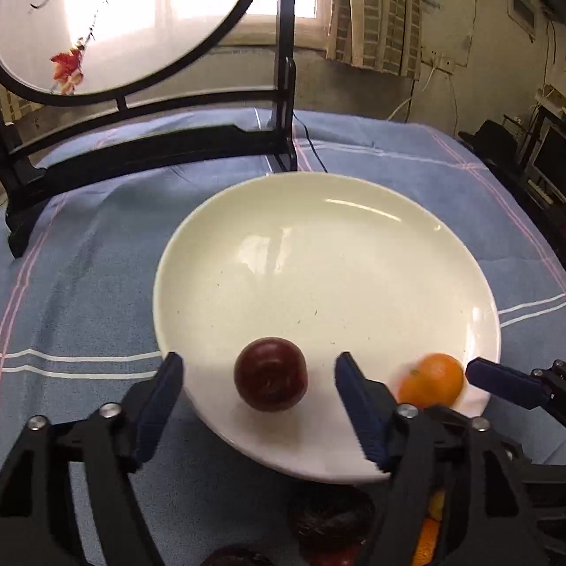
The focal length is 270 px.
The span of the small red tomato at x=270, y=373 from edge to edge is 3 centimeters.
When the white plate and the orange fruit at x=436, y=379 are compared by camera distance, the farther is the white plate.
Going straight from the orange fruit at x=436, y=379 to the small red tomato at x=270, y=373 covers 9 centimeters.
